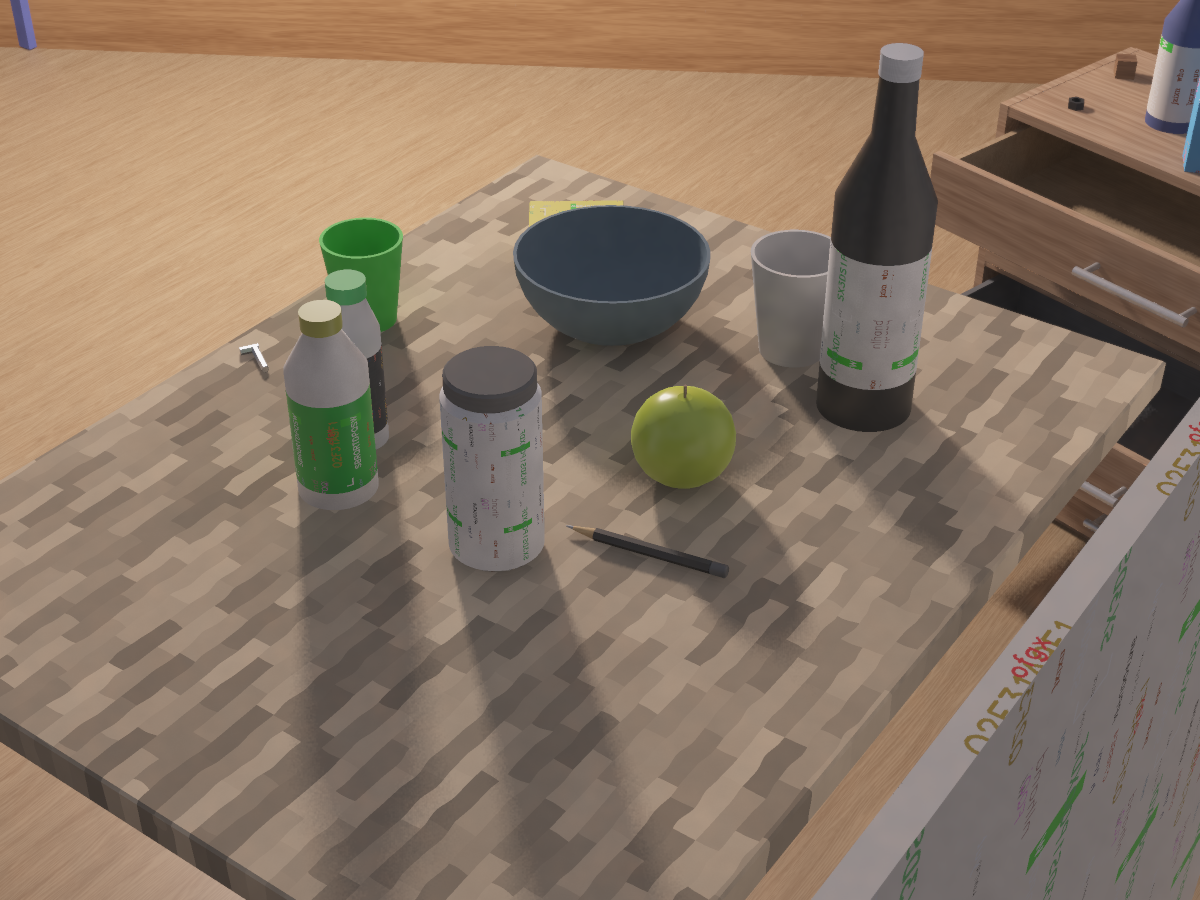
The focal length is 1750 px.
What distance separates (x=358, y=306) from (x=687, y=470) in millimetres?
270

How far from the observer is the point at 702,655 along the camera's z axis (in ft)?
3.834

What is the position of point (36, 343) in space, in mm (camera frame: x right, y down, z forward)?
(-908, -172, 2824)

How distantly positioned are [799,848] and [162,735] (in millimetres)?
1036

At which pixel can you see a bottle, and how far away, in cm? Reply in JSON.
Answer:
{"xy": [879, 262], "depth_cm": 128.8}

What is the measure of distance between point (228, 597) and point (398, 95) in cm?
251.9

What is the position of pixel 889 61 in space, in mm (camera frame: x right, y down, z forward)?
(202, -271, 1223)

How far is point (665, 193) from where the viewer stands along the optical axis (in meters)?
3.245

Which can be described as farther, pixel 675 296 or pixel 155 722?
pixel 675 296

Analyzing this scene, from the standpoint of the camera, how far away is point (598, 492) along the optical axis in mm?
1313

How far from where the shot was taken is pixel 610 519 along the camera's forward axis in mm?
1287

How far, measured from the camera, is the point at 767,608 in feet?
3.960

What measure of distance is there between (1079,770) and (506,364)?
0.449m

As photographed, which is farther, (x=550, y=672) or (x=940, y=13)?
(x=940, y=13)

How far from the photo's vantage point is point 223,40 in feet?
12.249

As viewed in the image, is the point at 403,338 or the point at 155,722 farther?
the point at 403,338

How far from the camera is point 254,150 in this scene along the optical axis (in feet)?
11.106

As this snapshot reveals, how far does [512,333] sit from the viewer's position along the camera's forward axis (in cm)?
149.4
